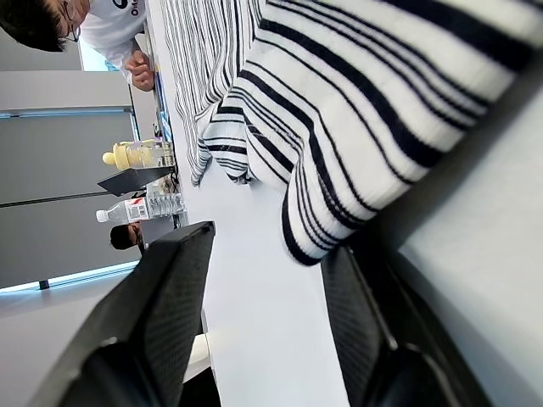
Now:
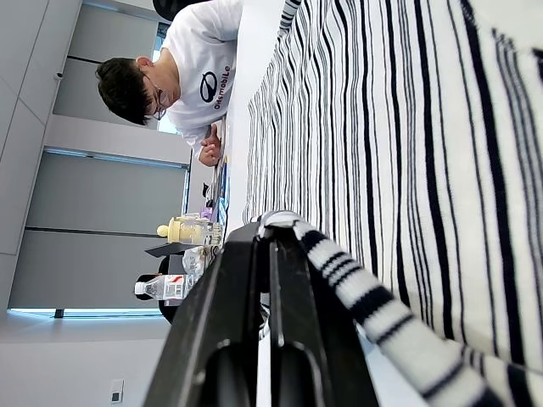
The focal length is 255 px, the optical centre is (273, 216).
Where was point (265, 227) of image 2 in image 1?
moved
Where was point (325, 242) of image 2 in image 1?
moved
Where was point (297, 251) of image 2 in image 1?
on the gripper
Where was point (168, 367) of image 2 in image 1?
on the gripper
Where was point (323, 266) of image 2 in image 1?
moved
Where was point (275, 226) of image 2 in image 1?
moved
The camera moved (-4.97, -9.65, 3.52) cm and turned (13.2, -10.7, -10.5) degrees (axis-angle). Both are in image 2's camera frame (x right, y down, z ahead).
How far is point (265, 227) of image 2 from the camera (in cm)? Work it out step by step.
In image 1: it moved, so can't triangulate
Estimated depth ≈ 8.1 cm
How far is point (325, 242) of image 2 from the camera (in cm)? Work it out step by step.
In image 1: it moved, so can't triangulate
Estimated depth ≈ 7.2 cm
